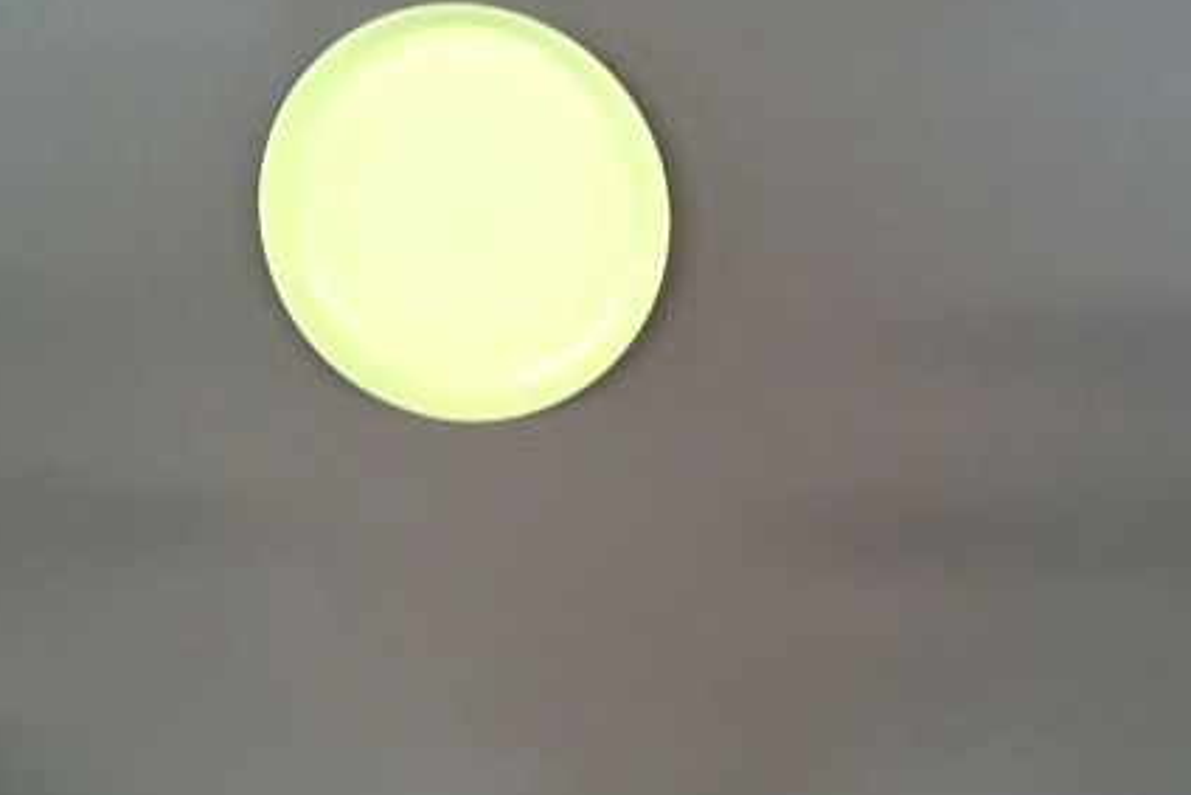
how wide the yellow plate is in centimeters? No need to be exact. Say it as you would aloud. eighteen centimetres
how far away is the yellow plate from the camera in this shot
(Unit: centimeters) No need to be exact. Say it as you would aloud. fifty centimetres
